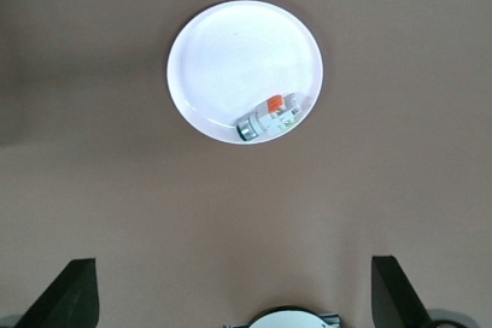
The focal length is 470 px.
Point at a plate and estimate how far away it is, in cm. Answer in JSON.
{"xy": [245, 52], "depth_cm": 56.0}
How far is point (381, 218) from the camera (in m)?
0.680
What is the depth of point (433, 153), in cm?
63.8
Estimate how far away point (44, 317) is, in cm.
11.4
